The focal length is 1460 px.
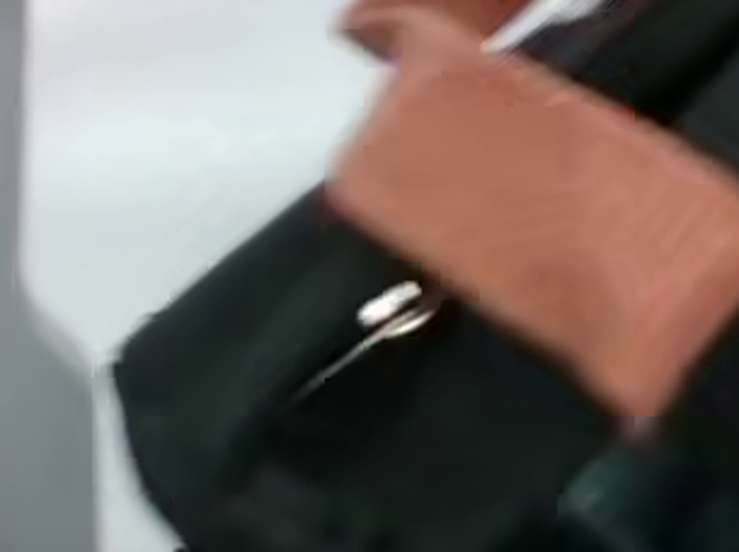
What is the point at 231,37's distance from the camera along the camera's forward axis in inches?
24.29

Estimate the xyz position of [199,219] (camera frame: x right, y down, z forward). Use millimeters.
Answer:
(-60, -20, 524)

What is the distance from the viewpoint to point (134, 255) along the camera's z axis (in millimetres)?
508

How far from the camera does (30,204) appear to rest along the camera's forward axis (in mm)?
531

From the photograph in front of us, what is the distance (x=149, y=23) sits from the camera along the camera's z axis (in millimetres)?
624

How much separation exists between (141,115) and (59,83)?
41 millimetres

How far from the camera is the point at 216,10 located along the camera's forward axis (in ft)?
2.07

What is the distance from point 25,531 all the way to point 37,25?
2.134 feet

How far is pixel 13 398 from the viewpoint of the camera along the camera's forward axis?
1076 millimetres

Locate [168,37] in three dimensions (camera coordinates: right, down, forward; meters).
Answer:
(-0.083, -0.099, 0.616)

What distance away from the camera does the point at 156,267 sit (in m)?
0.50

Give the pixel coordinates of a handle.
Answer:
(568,209)

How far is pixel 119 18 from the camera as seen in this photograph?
62.6cm
